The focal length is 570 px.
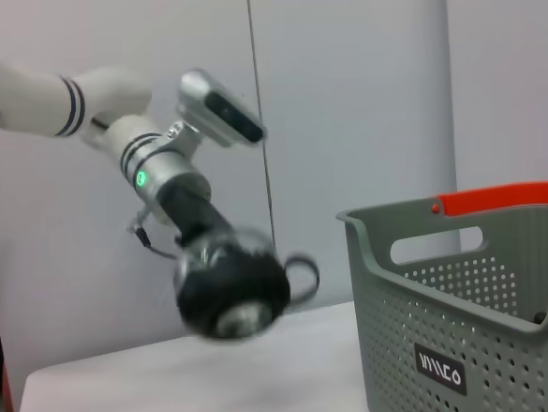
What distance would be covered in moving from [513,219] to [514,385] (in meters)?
0.315

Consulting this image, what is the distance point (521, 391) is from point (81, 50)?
686 mm

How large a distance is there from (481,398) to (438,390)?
0.047 meters

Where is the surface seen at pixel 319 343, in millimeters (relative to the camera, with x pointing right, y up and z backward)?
(61, -183, -760)

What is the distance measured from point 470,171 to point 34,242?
0.666 meters

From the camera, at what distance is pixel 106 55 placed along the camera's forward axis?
789mm

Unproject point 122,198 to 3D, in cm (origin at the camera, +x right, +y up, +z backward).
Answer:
(-21.9, 1.1, -82.4)

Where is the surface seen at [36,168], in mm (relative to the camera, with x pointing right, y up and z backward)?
(-326, 52, -787)

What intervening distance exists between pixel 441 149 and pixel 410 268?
0.427 m

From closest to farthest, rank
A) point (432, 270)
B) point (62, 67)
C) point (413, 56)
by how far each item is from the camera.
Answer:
1. point (432, 270)
2. point (62, 67)
3. point (413, 56)

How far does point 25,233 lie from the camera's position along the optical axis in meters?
0.796

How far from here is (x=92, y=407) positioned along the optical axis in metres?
0.647

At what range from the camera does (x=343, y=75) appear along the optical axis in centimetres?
89.0

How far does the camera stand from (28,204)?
31.13 inches

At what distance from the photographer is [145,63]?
0.805 metres

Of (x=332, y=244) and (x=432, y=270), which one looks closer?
(x=432, y=270)

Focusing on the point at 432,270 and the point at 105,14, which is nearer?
the point at 432,270

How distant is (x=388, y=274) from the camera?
44.2 cm

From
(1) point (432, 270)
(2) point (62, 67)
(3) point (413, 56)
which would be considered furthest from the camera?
(3) point (413, 56)

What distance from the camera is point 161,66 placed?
2.662 ft

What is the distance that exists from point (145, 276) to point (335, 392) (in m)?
0.364

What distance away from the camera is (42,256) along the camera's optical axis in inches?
31.72

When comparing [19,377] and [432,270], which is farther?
[19,377]
